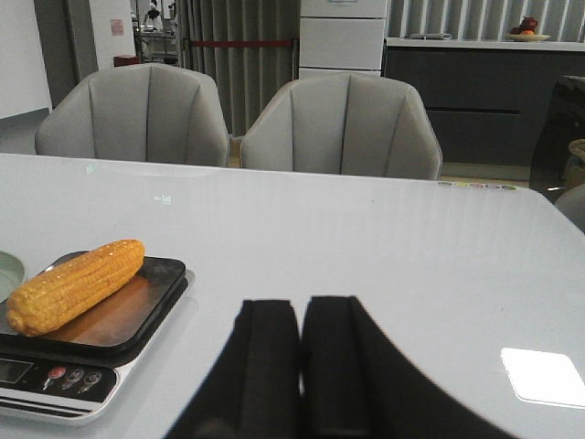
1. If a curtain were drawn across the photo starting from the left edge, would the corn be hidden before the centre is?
Yes.
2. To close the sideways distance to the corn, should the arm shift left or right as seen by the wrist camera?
Left.
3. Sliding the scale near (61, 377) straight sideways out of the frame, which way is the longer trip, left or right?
Right.
